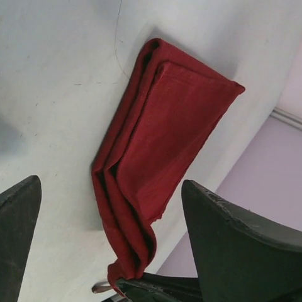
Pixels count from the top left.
[request] Looking at this frame, should the TCP go left to align with the napkin at 161,139? Reply YES or NO.
[reply] NO
[request] How far is the napkin at 161,139 beyond where the jaws currently end, along the gripper axis in centimeters? Reply in plain English.
[reply] 9.8 cm in the pointing direction.
